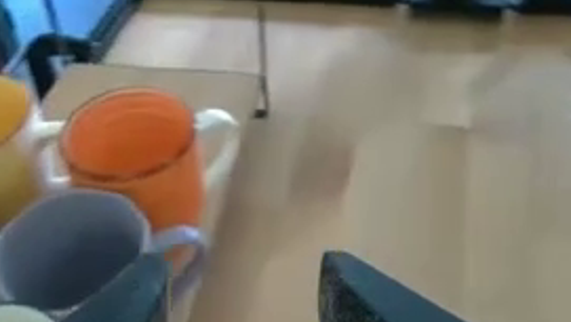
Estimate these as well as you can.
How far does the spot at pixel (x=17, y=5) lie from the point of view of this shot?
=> That's 245.9 centimetres.
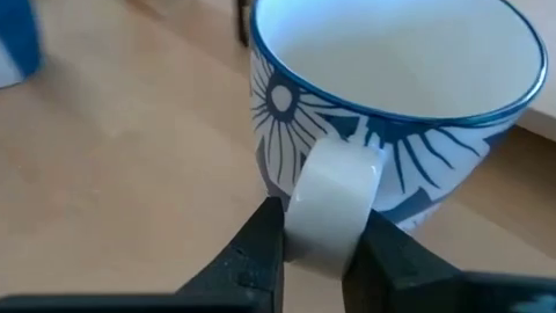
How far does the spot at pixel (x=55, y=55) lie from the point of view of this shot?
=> That's 27.8 centimetres.
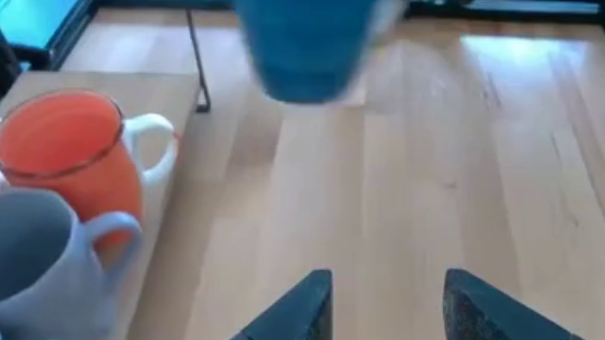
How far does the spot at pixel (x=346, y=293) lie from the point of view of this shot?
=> That's 42.7 centimetres.
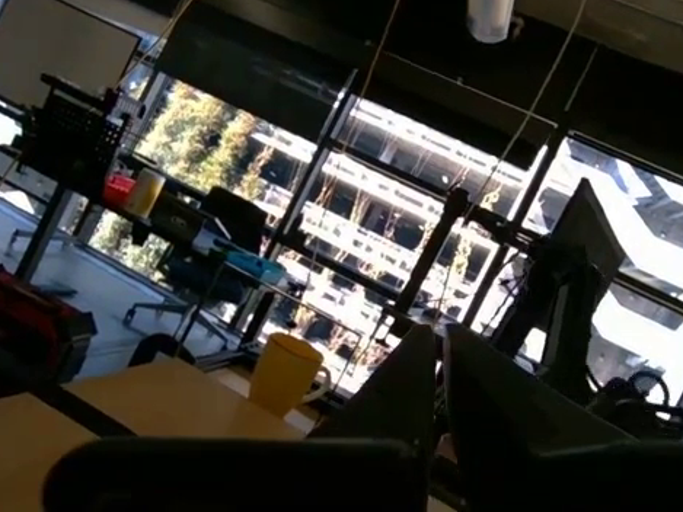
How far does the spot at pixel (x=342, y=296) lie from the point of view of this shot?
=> That's 339.9 centimetres.
